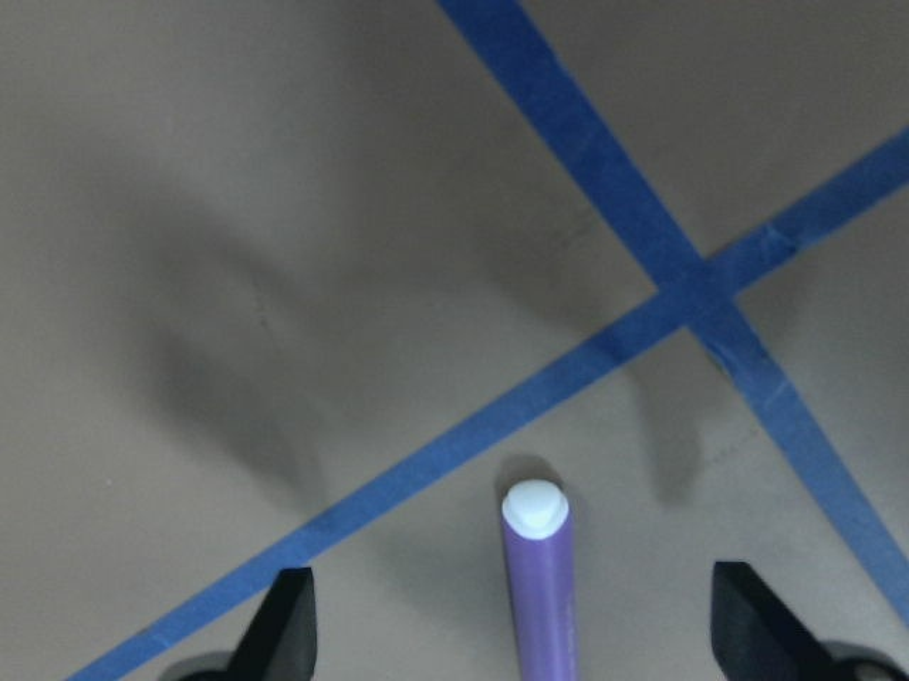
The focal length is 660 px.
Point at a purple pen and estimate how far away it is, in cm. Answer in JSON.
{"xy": [534, 507], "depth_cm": 14.9}
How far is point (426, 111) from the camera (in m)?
0.11
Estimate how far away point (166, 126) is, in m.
0.12
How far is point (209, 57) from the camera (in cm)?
11.0
